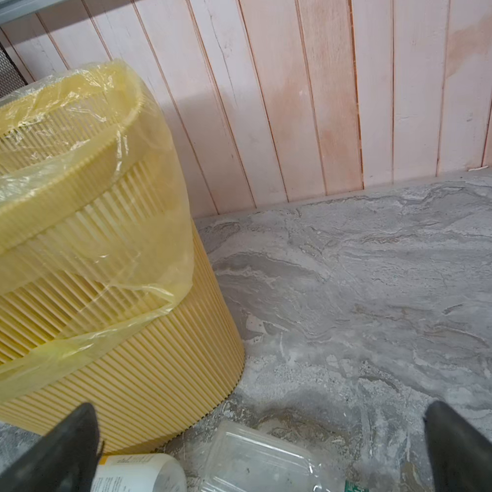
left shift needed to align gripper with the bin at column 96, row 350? Yes
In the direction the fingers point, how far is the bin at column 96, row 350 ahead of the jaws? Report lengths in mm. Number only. 107
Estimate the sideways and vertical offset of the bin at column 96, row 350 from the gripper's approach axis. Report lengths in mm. left: 117 / down: 82
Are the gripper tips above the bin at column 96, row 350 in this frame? No
